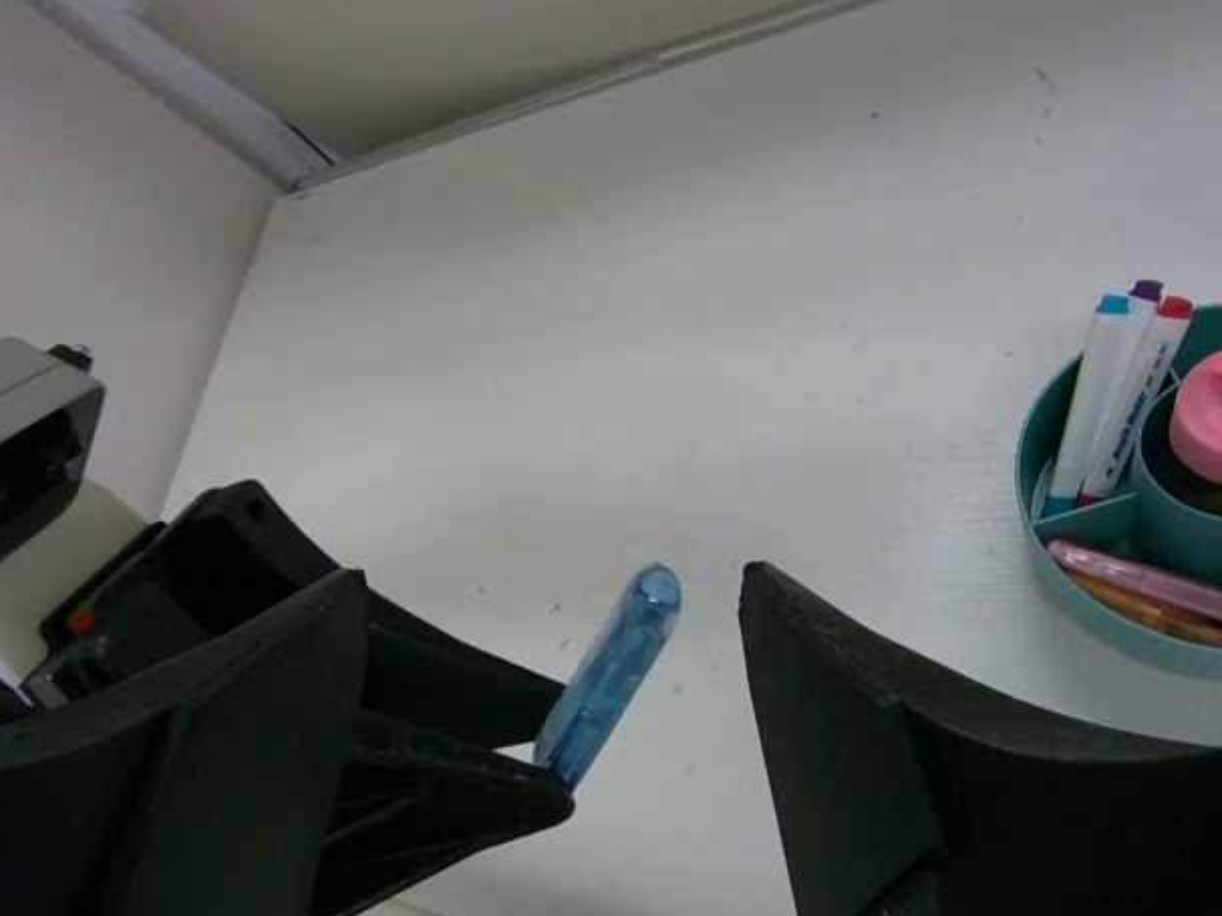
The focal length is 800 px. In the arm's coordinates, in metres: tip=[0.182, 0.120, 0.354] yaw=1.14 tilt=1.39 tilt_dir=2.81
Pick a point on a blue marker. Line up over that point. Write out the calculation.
Blue marker: pixel (621, 659)
Spot straight below the gripper: (632, 626)
Offset right in the picture ≈ -0.007 m
Offset up in the picture ≈ -0.004 m
Picture right, in the arm's axes = (cos(yaw), sin(yaw)) = (cos(1.14), sin(1.14)) = (0.418, 0.909)
Picture up, in the arm's axes = (-sin(yaw), cos(yaw)) = (-0.909, 0.418)
Move = offset right * picture right + offset up * picture up = -0.007 * (0.418, 0.909) + (-0.004) * (-0.909, 0.418) = (0.001, -0.008) m
Target = tip + move = (0.182, 0.120) + (0.001, -0.008) = (0.183, 0.112) m
Distance to move = sqrt(0.001^2 + (-0.008)^2) = 0.008 m
Lined up before the move (within 0.02 m)? 0.008 < 0.02, so yes
